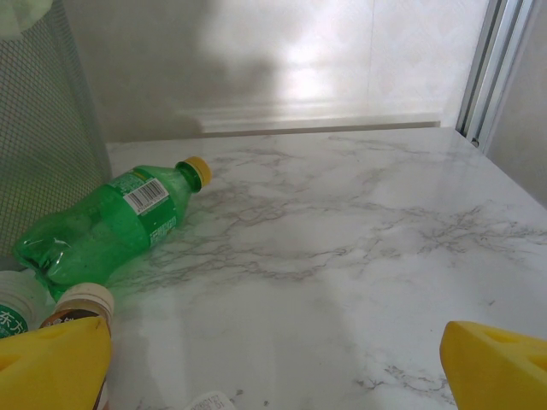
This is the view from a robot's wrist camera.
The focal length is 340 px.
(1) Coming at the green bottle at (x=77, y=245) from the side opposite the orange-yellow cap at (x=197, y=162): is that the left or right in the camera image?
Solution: left
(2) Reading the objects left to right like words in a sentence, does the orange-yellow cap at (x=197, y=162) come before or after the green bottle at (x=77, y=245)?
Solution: after
